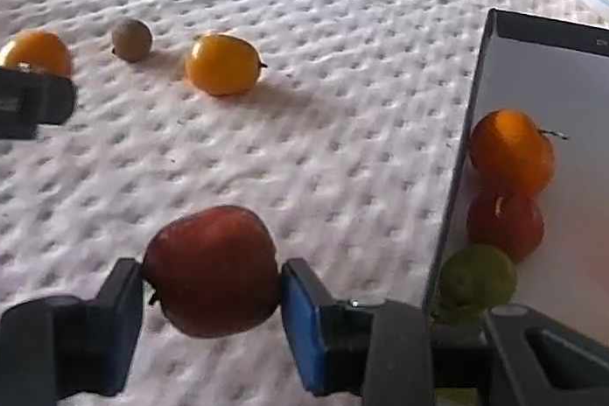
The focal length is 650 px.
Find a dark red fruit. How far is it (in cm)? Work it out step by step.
Pixel: (213, 270)
Endpoints: (154, 297), (276, 251)
Apparent span = sqrt((276 - 154)^2 + (297 - 251)^2) = 130 px
True span: about 2.8 cm
Distance from the camera = focal length * true span / apparent span = 650 * 2.8 / 130 = 14.0 cm
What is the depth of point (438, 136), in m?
0.304
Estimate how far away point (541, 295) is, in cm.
21.3
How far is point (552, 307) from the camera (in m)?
0.208
